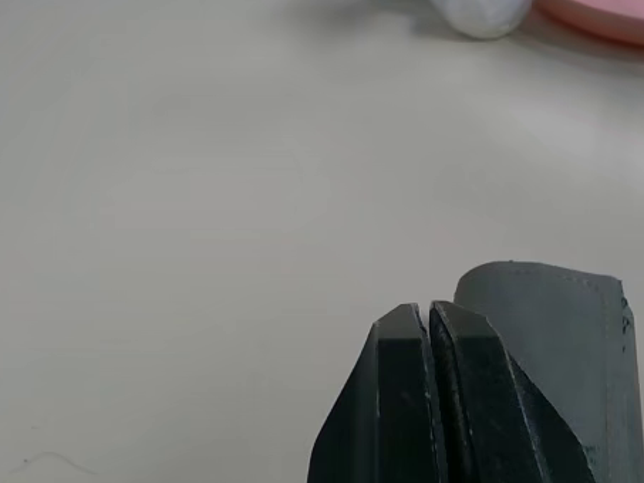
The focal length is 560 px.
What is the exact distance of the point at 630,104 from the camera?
1.036 ft

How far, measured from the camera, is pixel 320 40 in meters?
0.376

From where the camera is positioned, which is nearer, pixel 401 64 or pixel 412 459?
pixel 412 459

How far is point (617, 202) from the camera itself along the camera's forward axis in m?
0.251

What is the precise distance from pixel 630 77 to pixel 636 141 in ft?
0.242

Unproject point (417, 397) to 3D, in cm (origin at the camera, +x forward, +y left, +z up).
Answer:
(6.6, -1.1, -1.9)

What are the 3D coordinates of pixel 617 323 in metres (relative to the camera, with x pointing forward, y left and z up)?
(0.132, -0.073, -0.020)

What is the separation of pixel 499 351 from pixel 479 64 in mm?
316

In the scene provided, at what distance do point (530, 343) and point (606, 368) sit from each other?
0.018 meters

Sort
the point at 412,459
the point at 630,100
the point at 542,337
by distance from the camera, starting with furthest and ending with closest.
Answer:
the point at 630,100, the point at 542,337, the point at 412,459

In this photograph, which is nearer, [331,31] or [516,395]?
[516,395]

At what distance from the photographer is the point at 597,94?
0.324 meters

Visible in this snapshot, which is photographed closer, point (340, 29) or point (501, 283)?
point (501, 283)

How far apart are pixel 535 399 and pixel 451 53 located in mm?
331

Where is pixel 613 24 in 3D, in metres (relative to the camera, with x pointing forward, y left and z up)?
(0.364, -0.194, 0.145)

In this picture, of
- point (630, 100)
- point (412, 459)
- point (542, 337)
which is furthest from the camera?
point (630, 100)

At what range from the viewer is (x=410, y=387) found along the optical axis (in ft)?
0.221

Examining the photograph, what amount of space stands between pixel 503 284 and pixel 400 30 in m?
0.289

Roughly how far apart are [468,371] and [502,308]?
7.1 cm

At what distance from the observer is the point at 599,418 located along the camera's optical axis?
11.3 centimetres

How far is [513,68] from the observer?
0.346m

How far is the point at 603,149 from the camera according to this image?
28.3cm

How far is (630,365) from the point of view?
12.4 centimetres
